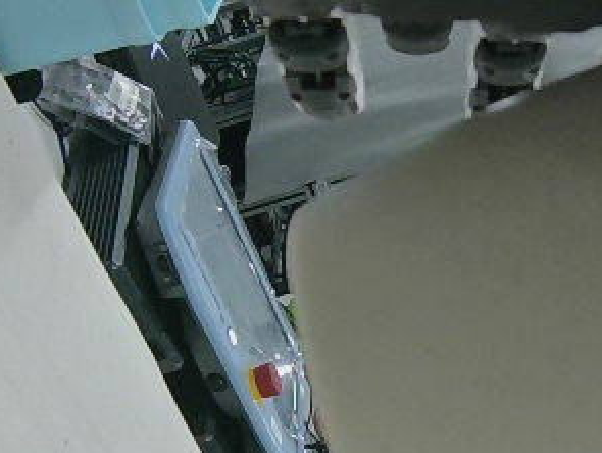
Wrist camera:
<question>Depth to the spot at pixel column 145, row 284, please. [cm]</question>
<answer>71.8</answer>
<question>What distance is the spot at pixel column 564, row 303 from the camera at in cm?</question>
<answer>10.4</answer>
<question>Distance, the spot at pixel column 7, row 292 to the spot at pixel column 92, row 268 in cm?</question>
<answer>11.1</answer>
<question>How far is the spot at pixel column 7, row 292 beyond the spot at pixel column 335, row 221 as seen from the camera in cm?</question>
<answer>35.7</answer>
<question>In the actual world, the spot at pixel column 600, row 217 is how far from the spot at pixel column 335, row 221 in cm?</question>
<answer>3.5</answer>
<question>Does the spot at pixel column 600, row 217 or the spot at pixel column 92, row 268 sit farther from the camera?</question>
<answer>spot at pixel column 92, row 268</answer>
